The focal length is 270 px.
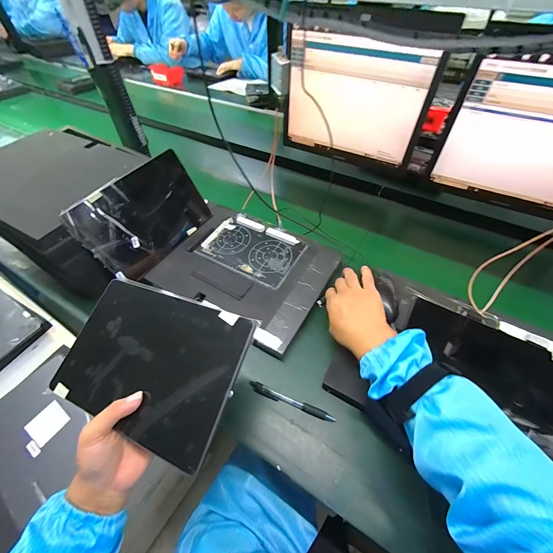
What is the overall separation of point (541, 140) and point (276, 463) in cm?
77.1

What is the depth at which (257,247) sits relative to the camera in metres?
0.589

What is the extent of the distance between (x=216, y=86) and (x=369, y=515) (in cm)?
161.6

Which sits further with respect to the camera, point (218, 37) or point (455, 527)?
point (218, 37)

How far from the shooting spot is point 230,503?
464 mm

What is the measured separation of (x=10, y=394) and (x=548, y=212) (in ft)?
3.854

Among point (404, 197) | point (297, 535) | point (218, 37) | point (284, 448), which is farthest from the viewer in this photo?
point (218, 37)

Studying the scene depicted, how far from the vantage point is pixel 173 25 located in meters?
1.513

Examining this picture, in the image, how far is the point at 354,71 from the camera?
0.620 m

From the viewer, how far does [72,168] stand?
0.608 metres

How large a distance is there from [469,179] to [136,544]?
1204mm

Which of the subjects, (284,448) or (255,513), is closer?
(284,448)

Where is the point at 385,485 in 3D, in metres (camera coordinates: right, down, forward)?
(0.142, 0.273, 0.357)

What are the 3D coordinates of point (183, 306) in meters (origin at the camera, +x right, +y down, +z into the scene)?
(-0.123, 0.040, 0.360)

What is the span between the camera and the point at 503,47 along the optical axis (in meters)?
0.293

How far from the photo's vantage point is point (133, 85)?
1.504 meters

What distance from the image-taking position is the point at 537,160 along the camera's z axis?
1.867ft

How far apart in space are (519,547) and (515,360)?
43.2cm

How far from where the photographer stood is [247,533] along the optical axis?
42.1 centimetres

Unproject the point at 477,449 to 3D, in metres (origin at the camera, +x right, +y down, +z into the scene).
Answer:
(0.189, 0.162, 0.256)

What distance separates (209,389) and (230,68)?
5.315 ft

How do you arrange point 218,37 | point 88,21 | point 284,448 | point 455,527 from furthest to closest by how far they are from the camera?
point 218,37 → point 88,21 → point 284,448 → point 455,527

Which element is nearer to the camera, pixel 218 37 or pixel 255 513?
pixel 255 513
